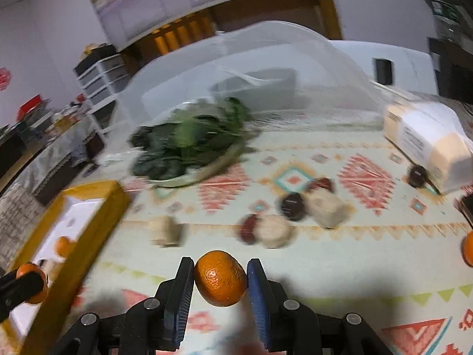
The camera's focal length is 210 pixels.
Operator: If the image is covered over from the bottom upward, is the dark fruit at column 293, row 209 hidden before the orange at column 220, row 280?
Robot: No
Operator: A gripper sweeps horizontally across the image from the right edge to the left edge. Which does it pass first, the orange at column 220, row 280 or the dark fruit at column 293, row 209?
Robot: The dark fruit
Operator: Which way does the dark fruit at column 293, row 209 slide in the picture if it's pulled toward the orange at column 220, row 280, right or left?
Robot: Left
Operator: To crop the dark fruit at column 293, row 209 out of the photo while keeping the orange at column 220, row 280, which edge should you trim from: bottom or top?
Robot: Top
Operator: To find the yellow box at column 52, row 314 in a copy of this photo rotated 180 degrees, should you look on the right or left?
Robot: Right
